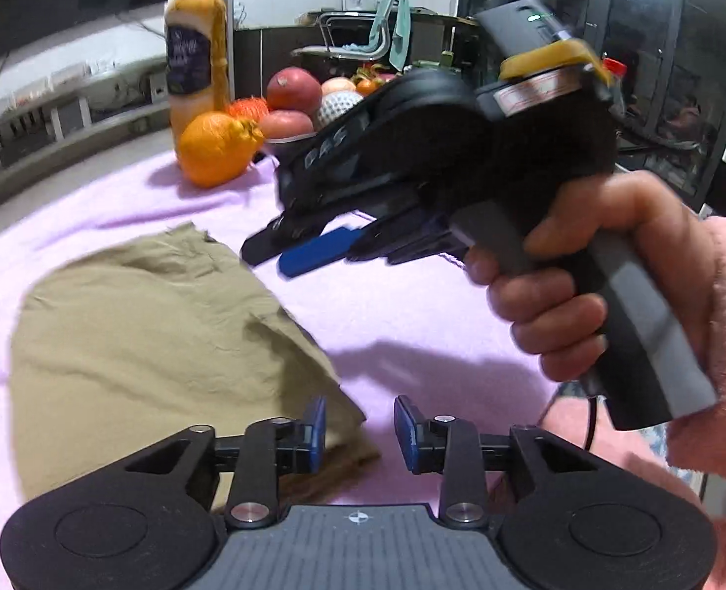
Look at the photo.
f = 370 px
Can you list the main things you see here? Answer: Folded khaki cloth, lilac cloth, fruit, bottle, handheld gripper, hand
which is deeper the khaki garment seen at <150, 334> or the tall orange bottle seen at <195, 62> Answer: The tall orange bottle.
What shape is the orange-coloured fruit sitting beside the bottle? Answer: Roughly round
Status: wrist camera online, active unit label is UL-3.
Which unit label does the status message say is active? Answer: The active unit label is UL-3.
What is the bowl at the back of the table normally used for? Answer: It is normally used for holding food.
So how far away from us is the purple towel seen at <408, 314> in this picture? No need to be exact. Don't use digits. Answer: Twenty-seven centimetres.
